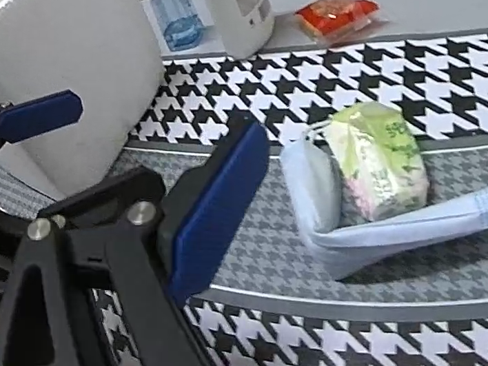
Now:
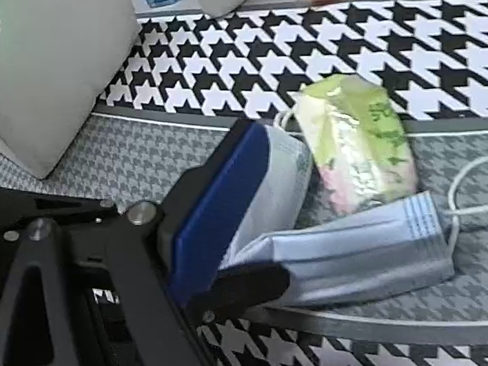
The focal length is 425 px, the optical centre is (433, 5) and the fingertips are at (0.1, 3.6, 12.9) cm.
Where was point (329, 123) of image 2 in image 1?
[353, 142]
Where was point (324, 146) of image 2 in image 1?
[349, 161]
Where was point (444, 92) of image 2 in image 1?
[456, 115]
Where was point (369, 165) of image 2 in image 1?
[386, 172]
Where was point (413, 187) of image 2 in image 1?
[424, 189]
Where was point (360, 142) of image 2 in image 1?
[378, 154]
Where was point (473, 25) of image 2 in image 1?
[476, 58]
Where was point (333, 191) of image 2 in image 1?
[358, 196]
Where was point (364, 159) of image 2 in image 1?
[381, 168]
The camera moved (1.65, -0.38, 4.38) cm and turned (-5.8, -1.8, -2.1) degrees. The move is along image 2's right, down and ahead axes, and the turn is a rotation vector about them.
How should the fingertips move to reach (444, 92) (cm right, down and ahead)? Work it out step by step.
Same point in image 1: (456, 115)
Lens distortion: small
With the camera's turn undone = (456, 115) rotated by (5.8, 1.8, 2.1) degrees = (466, 71)
Shift in x = 466 - 444 = 22 px
Pixels from centre = 466 - 433 = 33 px
Depth = (focal length × move right - pixels from centre × move ahead) / shift = (425 × 1.65 - 33 × 4.38) / 22 = (701.25 - 144.54) / 22 = 556.71 / 22 = 25.3 cm
Right of the camera = (x - centre x) × depth / focal length = (444 - 433) × 25.3 / 425 = 0.7 cm
Down from the camera = (y - centre y) × depth / focal length = (92 - 5) × 25.3 / 425 = 5.2 cm
Offset = (right, down, depth) - fingertips = (0.7, 5.2, 25.3) - (0.1, 3.6, 12.9) = (0.6, 1.6, 12.4) cm
If I closed now, would that point be between the fingertips? no
